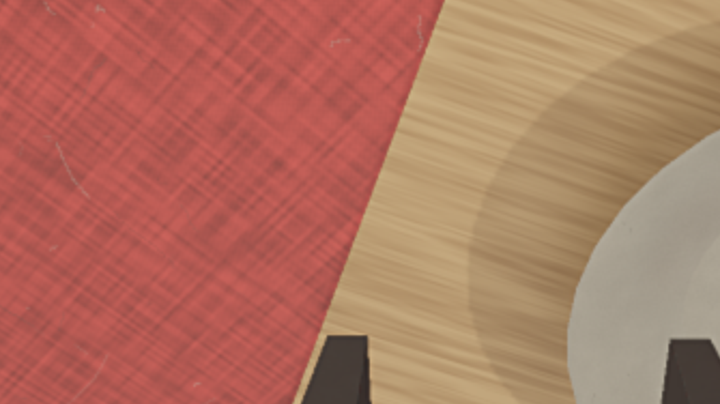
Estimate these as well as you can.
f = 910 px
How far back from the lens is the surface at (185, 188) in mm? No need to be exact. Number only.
322
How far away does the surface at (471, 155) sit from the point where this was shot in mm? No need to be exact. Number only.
298
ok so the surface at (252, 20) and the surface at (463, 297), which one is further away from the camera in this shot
surface at (463, 297)
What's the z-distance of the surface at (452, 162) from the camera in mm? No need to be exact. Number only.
300
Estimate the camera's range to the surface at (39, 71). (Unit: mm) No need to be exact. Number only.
306
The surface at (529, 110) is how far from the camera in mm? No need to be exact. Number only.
286
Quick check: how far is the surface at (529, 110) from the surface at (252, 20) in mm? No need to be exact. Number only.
91
